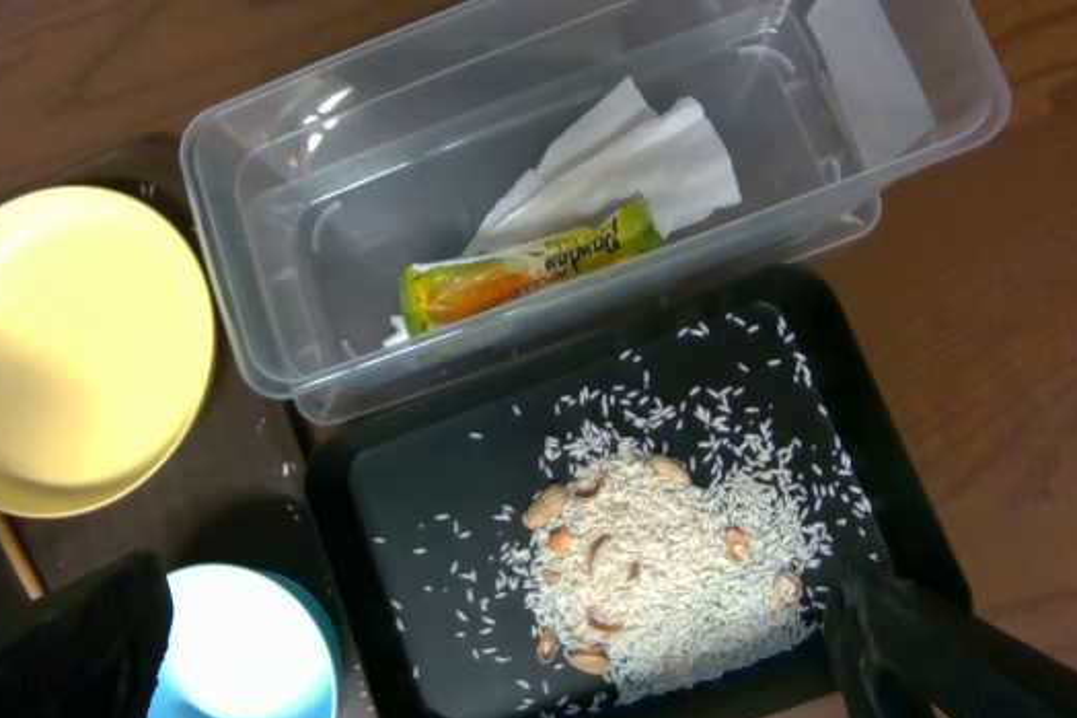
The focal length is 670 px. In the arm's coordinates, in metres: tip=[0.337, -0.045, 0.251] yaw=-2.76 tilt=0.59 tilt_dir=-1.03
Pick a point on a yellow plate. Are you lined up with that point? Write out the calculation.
Yellow plate: pixel (58, 338)
Spot straight below the gripper: (544, 511)
Error right in the picture: about -0.282 m
Error up in the picture: about 0.096 m
Picture right, in the arm's axes = (cos(yaw), sin(yaw)) = (cos(-2.76), sin(-2.76)) = (-0.928, -0.372)
Picture up, in the arm's axes = (-sin(yaw), cos(yaw)) = (0.372, -0.928)
Move = error right * picture right + error up * picture up = -0.282 * (-0.928, -0.372) + 0.096 * (0.372, -0.928) = (0.297, 0.016) m
Target = tip + move = (0.337, -0.045) + (0.297, 0.016) = (0.634, -0.029) m
Length of the move = sqrt(0.297^2 + 0.016^2) = 0.297 m
Lined up (within 0.02 m)? 0.297 >= 0.02, so no
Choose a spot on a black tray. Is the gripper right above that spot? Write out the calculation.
Black tray: pixel (405, 470)
Spot straight below the gripper: (544, 511)
Error right in the picture: about -0.074 m
Error up in the picture: about 0.021 m
Picture right, in the arm's axes = (cos(yaw), sin(yaw)) = (cos(-2.76), sin(-2.76)) = (-0.928, -0.372)
Picture up, in the arm's axes = (-sin(yaw), cos(yaw)) = (0.372, -0.928)
Move = error right * picture right + error up * picture up = -0.074 * (-0.928, -0.372) + 0.021 * (0.372, -0.928) = (0.076, 0.008) m
Target = tip + move = (0.337, -0.045) + (0.076, 0.008) = (0.413, -0.037) m
Length of the move = sqrt(0.076^2 + 0.008^2) = 0.076 m
Lined up (within 0.02 m)? 0.076 >= 0.02, so no
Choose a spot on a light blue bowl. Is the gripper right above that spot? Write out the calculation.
Light blue bowl: pixel (245, 675)
Spot straight below the gripper: (544, 511)
Error right in the picture: about -0.158 m
Error up in the picture: about -0.087 m
Picture right, in the arm's axes = (cos(yaw), sin(yaw)) = (cos(-2.76), sin(-2.76)) = (-0.928, -0.372)
Picture up, in the arm's axes = (-sin(yaw), cos(yaw)) = (0.372, -0.928)
Move = error right * picture right + error up * picture up = -0.158 * (-0.928, -0.372) + (-0.087) * (0.372, -0.928) = (0.114, 0.140) m
Target = tip + move = (0.337, -0.045) + (0.114, 0.140) = (0.451, 0.095) m
Length of the move = sqrt(0.114^2 + 0.140^2) = 0.181 m
Lined up (within 0.02 m)? 0.181 >= 0.02, so no
